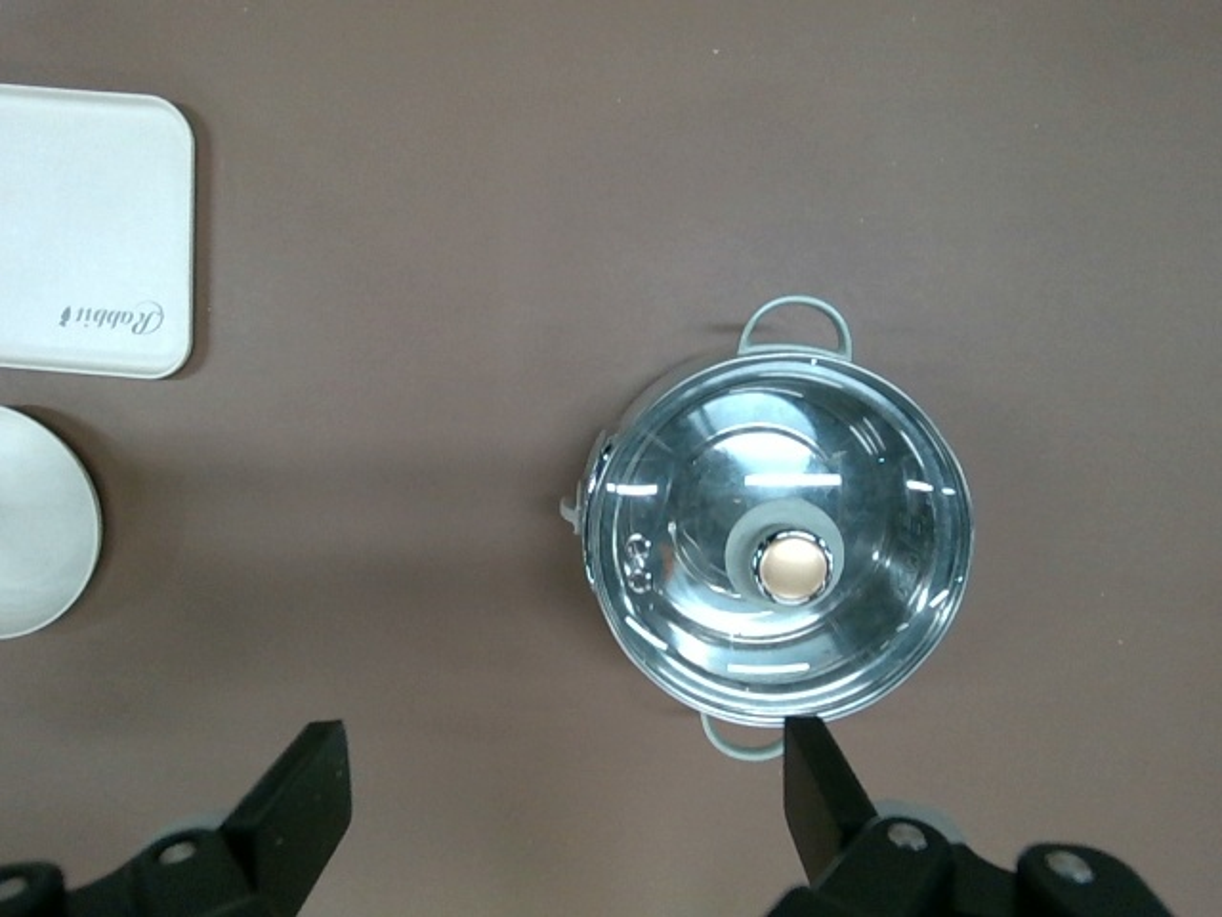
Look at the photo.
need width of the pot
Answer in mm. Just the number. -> 239
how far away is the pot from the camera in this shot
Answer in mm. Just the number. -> 416
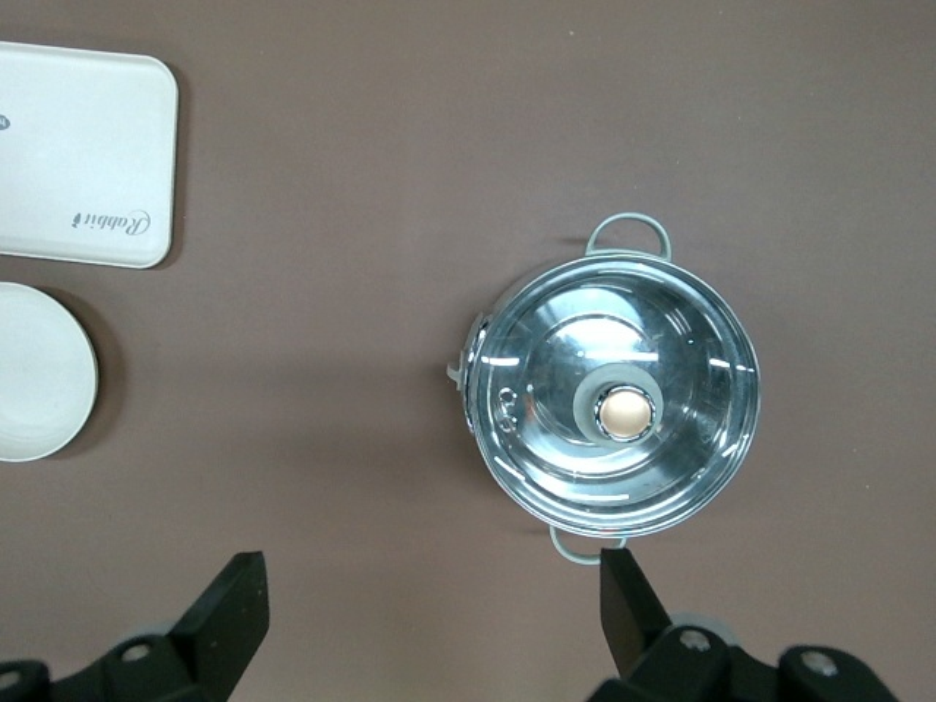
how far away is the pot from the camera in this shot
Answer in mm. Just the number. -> 421
